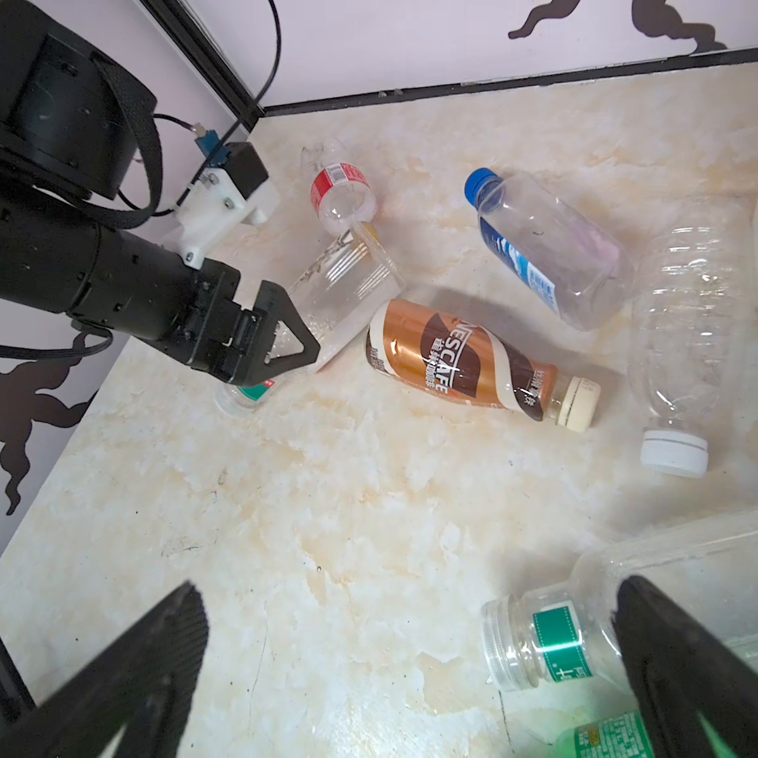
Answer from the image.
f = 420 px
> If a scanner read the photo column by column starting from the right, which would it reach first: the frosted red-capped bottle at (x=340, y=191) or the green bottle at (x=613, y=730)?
the green bottle
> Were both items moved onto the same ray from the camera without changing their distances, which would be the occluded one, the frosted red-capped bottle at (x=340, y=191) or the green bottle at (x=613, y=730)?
the frosted red-capped bottle
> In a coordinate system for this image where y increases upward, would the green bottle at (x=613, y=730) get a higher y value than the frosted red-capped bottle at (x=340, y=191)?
no
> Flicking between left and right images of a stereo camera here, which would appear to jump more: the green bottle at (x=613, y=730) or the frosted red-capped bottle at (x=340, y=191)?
the green bottle
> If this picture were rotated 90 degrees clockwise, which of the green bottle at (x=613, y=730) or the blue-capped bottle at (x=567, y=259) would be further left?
the green bottle
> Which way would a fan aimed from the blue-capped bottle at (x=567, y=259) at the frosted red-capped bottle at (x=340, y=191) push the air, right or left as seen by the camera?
left
